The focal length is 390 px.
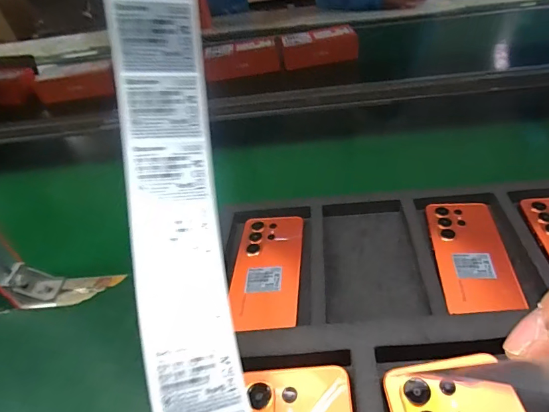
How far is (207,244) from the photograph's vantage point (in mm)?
225

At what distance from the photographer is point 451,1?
3.776ft

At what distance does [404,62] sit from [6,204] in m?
1.14

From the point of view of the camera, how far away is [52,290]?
19.84 inches

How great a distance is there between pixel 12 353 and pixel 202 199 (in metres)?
0.37

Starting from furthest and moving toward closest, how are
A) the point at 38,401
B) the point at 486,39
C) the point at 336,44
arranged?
the point at 486,39 > the point at 336,44 > the point at 38,401

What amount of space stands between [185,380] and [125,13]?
0.617 feet

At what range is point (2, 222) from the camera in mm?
953

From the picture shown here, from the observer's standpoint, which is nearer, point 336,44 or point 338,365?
point 338,365

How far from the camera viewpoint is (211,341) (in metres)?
0.21

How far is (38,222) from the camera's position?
3.342ft

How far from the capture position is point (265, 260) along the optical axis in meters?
0.46

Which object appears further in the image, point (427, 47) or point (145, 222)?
point (427, 47)

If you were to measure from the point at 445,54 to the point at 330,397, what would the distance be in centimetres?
209.2

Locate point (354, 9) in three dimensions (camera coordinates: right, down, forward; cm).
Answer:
(28.3, -68.7, 134.0)

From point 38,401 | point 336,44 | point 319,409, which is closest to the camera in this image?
point 319,409

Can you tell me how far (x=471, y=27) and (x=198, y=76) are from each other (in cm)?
206.9

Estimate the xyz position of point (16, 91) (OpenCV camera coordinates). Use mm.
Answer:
(-644, -287, 1039)

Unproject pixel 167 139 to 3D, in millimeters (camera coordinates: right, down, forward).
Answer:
(-61, -38, 230)

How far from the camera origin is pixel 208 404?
0.615ft

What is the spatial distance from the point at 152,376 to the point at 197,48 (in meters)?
0.17

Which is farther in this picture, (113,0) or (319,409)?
(319,409)

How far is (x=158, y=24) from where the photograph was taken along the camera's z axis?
215 mm
